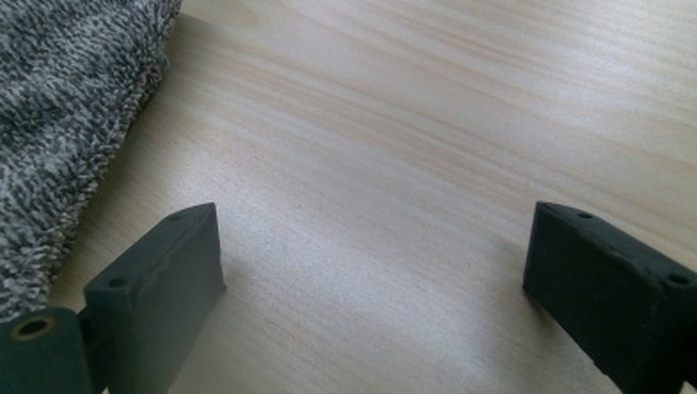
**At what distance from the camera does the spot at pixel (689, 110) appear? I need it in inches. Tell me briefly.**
Estimated at 5.2 in.

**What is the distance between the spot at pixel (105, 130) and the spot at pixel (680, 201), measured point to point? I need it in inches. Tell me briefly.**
6.4 in

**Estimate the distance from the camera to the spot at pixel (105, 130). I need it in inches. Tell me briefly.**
Close to 3.8 in.

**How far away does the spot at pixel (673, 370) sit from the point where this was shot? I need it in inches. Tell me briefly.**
Depth: 2.4 in.

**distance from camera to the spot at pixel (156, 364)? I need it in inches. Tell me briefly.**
Looks like 2.4 in.

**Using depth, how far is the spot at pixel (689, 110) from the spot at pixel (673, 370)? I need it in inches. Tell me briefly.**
Straight line: 4.4 in.

